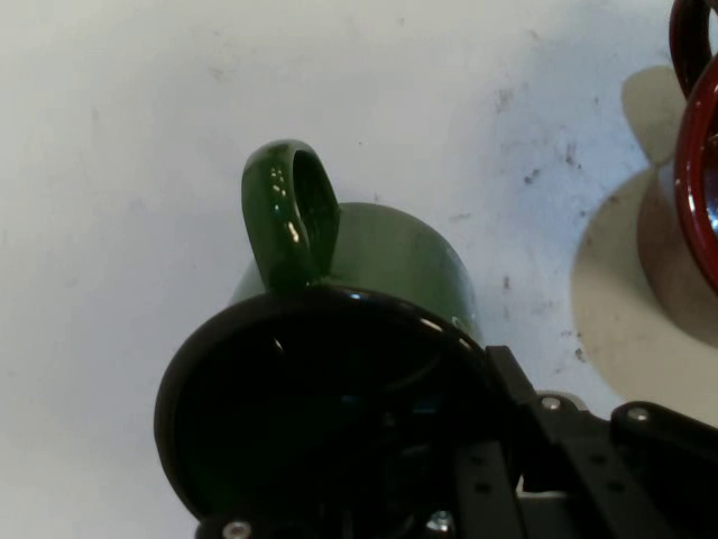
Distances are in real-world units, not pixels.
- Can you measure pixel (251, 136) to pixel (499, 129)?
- Around 10.2 centimetres
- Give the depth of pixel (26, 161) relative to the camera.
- Around 30.9 centimetres
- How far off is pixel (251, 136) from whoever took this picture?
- Around 28.6 centimetres
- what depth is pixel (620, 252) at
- Around 25.0 centimetres
